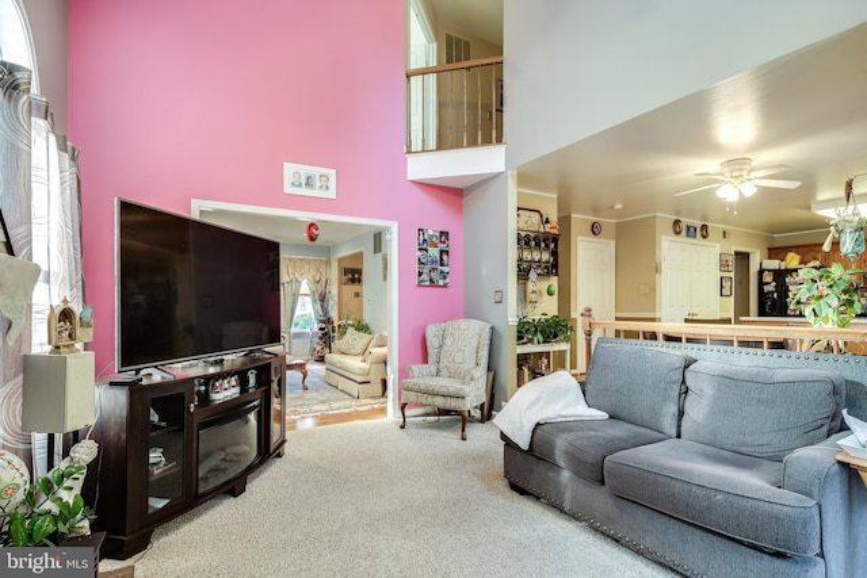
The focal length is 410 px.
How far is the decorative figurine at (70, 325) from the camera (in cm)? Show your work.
Edge pixels: (65, 296), (65, 353)
Physical span ~ 23.0 cm
Apparent span = 353 - 296 = 57 px
Distance from the camera = focal length * physical span / apparent span = 410 * 23.0 / 57 = 165.4 cm
